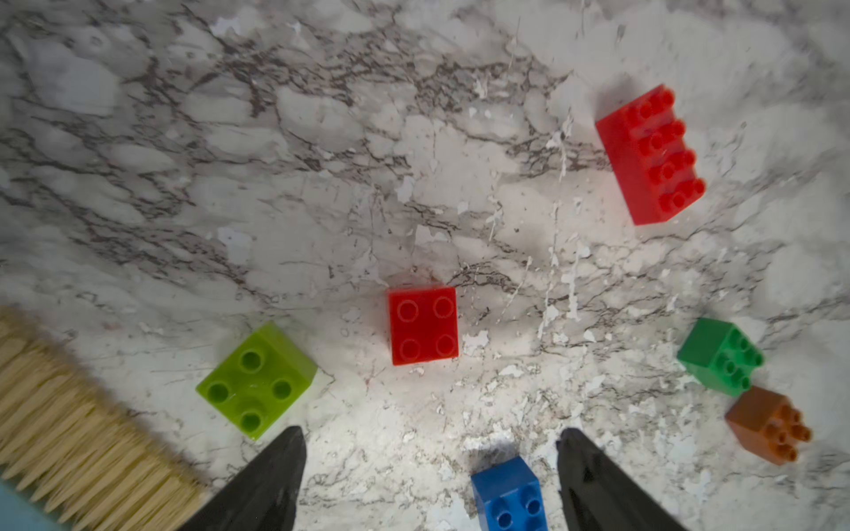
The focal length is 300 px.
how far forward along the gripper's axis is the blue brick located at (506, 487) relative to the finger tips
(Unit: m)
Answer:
The blue brick located at (506, 487): 0.028 m.
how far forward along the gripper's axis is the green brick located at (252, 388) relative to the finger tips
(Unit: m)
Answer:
The green brick located at (252, 388): 0.027 m.
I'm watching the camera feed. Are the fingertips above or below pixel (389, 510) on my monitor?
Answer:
The fingertips appear above pixel (389, 510) in the image.
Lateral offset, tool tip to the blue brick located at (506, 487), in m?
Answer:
Probably 0.040 m right.
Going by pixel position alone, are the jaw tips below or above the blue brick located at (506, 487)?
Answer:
The jaw tips appear above the blue brick located at (506, 487) in the 2D image.
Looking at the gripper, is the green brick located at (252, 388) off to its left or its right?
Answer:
Left, no doubt.
